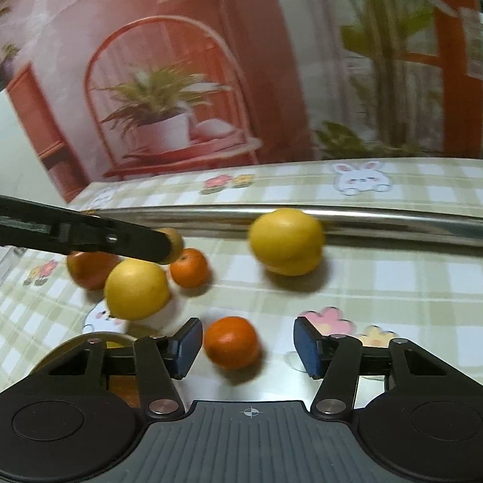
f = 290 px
A bar sliding in from the left side of the image would reach which one last, the apple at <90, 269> or the tiny mandarin at <232, 346>?
the tiny mandarin

Which one, the apple or the tiny mandarin at <232, 346>, is not the rightmost of the two?
the apple

If the gripper ignored the item closer to the image's top edge, which of the tiny mandarin at <232, 346> or the apple would it pick?
the tiny mandarin

Which of the apple or the tiny mandarin at <232, 346> could a straight wire from the camera reach using the shorter length?
the tiny mandarin

If an ultrasonic sensor beside the lens pinged both, which echo would return first: the tiny mandarin at <232, 346> or the apple?
the tiny mandarin

